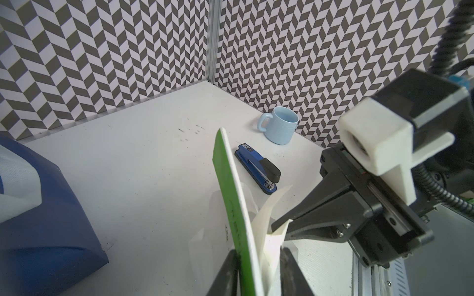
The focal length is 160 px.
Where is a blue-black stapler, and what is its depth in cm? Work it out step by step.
Location: (265, 173)
Opposite edges: (250, 173), (268, 159)
Size in pixels = √((268 − 250)² + (173 − 159)²) = 23 px
Actual size ≈ 5.8 cm
Distance = focal length × actual size / size in pixels = 160 × 5.8 / 23 = 40.3 cm
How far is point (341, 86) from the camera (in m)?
0.573
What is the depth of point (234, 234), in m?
0.091
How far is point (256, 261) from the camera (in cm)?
7.2
